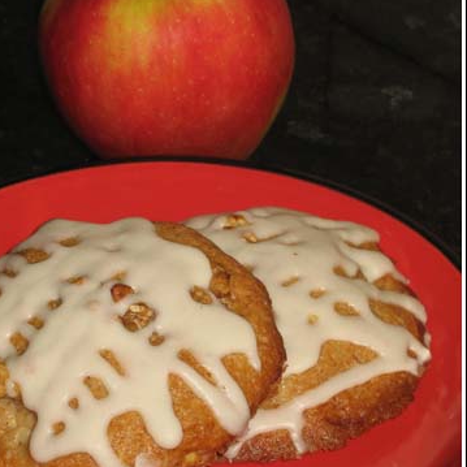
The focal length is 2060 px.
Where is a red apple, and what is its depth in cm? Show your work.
Position in the image: (167, 47)
Edges: (39, 31), (292, 60)
Size in pixels = √((292 − 39)² + (60 − 31)²) = 255 px
Real size ≈ 8.2 cm
Depth = focal length × real size / size in pixels = 2060 × 8.2 / 255 = 66.2 cm
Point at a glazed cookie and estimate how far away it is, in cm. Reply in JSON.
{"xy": [107, 362], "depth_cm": 55.0}
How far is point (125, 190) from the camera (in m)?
0.66
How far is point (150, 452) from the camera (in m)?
0.54
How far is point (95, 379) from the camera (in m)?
0.55
